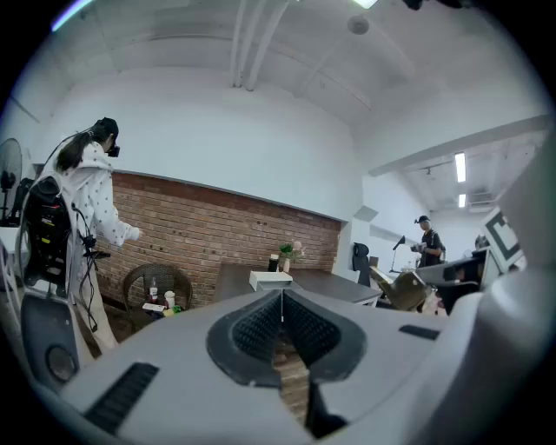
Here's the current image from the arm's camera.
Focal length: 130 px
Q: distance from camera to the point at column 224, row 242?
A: 46.6 in.
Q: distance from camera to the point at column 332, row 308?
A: 2.8 in.
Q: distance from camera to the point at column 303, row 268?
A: 58.8 in.
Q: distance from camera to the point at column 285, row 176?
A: 51.3 in.
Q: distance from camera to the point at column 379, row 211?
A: 62.7 in.
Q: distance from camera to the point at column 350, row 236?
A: 61.7 in.
